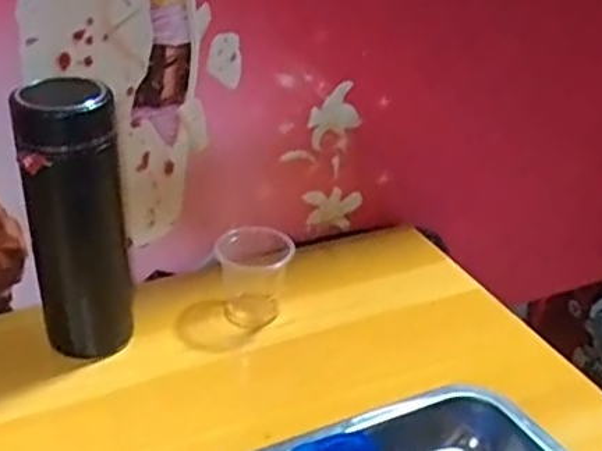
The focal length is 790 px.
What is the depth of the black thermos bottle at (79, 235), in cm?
60.9
